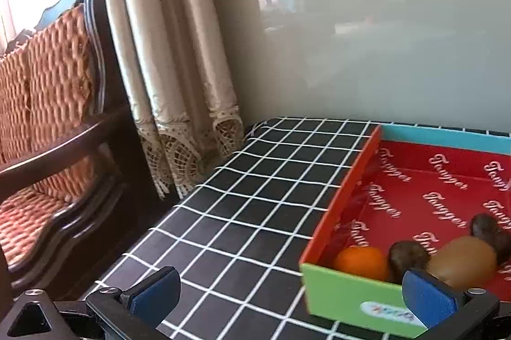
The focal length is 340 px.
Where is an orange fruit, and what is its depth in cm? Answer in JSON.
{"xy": [367, 260], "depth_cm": 23.8}
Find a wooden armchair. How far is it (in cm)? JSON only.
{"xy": [59, 193], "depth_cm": 85.8}
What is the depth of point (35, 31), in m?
0.799
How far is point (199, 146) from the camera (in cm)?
65.6
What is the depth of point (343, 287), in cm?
21.2
